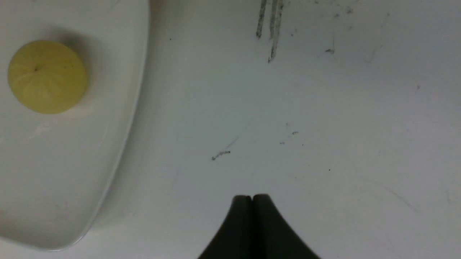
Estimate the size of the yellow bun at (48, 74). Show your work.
Physical size ≈ 5.7 cm
Edges: (24, 106), (70, 48)
Size in the image = sqrt((70 - 24)^2 + (106 - 48)^2) = 74 px
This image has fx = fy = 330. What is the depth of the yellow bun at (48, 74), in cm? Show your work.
Distance from the camera = focal length * physical size / size in the image = 330 * 5.7 / 74 = 25.4 cm
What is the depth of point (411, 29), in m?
0.25
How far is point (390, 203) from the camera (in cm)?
25.4
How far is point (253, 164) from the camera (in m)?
0.26
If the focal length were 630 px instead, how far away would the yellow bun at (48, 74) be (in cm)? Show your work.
Distance from the camera = focal length * physical size / size in the image = 630 * 5.7 / 74 = 48.5 cm
